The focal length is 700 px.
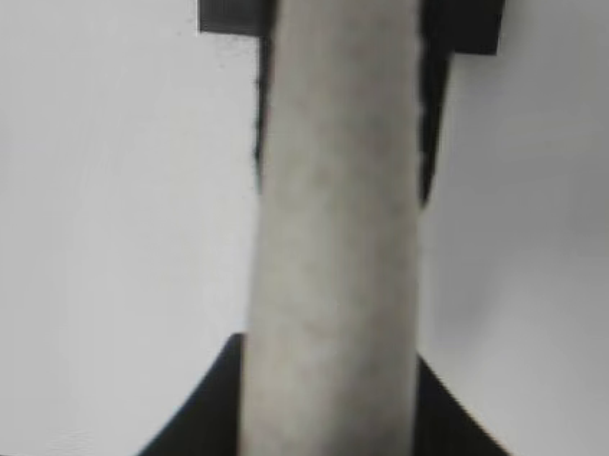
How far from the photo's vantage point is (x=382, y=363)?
7.4 cm

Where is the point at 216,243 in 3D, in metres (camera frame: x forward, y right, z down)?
(0.218, -0.027, 0.005)

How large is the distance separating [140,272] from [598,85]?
145mm

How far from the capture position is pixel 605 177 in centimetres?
20.1

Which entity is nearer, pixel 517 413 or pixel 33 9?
pixel 33 9

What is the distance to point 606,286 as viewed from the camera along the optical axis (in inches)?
8.55

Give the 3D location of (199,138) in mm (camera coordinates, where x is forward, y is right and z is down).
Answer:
(203, -30, -25)

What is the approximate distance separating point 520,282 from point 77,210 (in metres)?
0.137

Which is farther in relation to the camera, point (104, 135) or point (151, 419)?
point (151, 419)

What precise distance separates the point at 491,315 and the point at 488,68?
0.080 metres

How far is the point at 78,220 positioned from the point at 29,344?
52mm

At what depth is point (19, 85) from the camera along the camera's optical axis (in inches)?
7.84

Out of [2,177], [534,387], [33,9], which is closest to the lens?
[33,9]

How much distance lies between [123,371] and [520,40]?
0.163 m

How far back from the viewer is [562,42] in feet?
0.609

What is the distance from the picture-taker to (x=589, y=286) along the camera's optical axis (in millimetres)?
217

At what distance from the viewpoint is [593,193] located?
0.204 meters

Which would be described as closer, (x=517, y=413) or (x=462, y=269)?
(x=462, y=269)

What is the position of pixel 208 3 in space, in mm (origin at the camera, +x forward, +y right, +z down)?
(182, -24, -57)

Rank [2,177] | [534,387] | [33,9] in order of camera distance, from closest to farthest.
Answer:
[33,9] < [2,177] < [534,387]

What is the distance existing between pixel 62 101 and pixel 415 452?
157 mm

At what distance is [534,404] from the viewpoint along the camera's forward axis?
0.239 metres

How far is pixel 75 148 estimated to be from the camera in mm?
206
